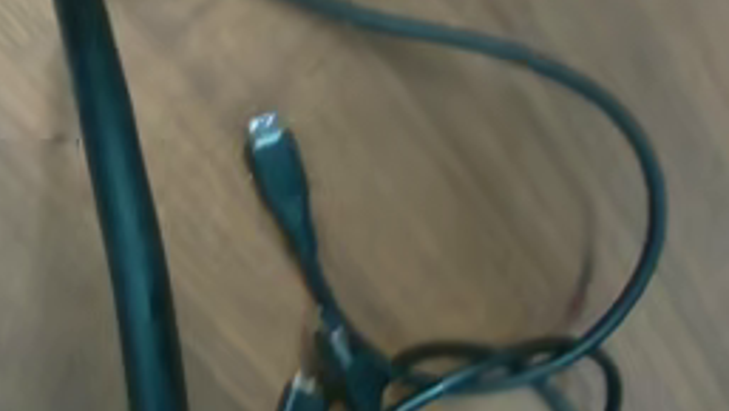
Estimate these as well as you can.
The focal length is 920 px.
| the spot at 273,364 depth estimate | 30.1 centimetres |
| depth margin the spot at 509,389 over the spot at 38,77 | 11.8 centimetres |
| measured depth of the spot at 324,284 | 30.4 centimetres |
